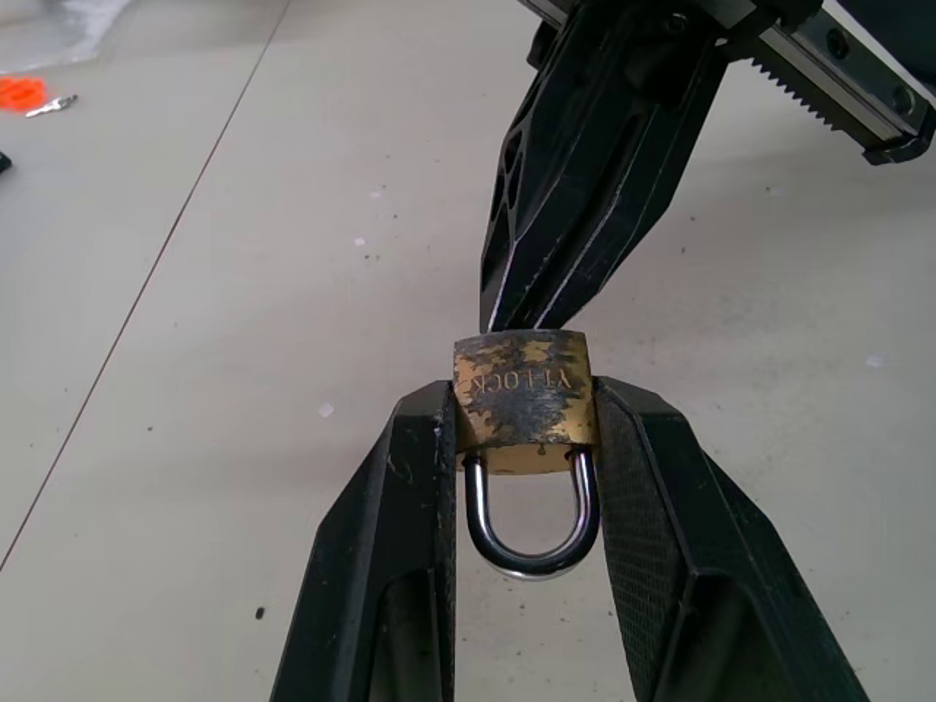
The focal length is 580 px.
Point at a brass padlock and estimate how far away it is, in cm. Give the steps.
Location: (524, 398)
Opposite edges: (524, 330), (532, 577)
Apparent span = sqrt((532 - 524)^2 + (577 - 330)^2) = 247 px
Physical span ≈ 3.8 cm
Depth = focal length * physical span / apparent span = 580 * 3.8 / 247 = 8.9 cm
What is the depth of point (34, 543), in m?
0.177
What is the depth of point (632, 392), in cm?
9.0
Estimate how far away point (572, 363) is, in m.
0.093
